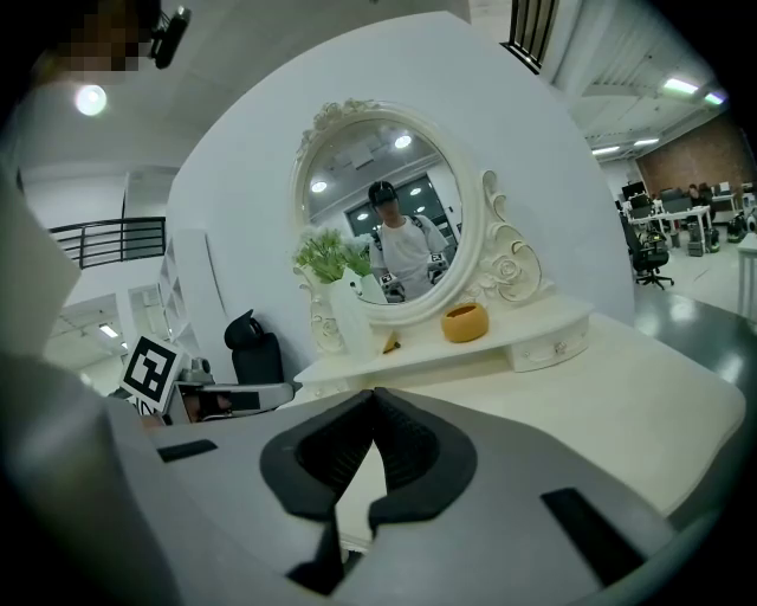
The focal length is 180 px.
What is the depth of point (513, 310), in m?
0.354
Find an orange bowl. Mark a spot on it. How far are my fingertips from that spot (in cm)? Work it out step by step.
Where the fingertips would meet: pixel (367, 384), depth ≈ 10.7 cm
Orange bowl: pixel (463, 322), depth ≈ 32.2 cm
Forward = object depth - fingertip depth = 32.2 - 10.7 = 21.5 cm
Right of the fingertips ≈ 16.9 cm
Down from the fingertips ≈ -1.0 cm
Straight-line distance = √(forward² + right² + down²) = √(21.5² + 16.9² + (-1.0)²) = 27.4 cm
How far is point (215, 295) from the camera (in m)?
0.989
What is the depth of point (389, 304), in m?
0.476
